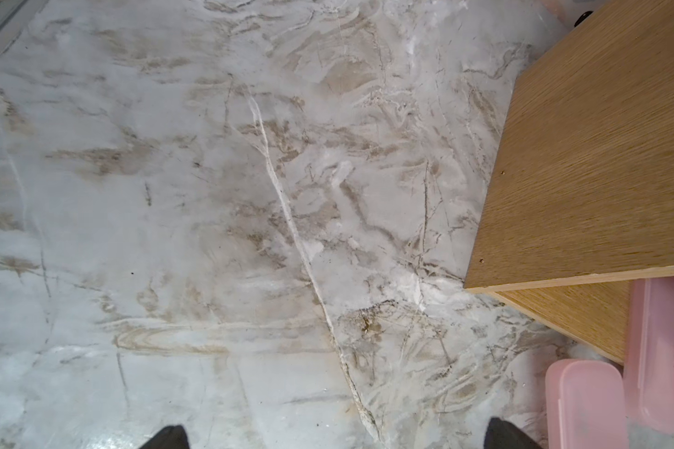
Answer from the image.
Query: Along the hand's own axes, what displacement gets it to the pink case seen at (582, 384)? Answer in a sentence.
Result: The hand-frame displacement from the fingertips to the pink case seen at (582, 384) is 22.0 cm to the right, 12.6 cm down and 13.9 cm forward.
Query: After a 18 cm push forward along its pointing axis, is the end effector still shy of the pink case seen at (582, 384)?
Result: No.
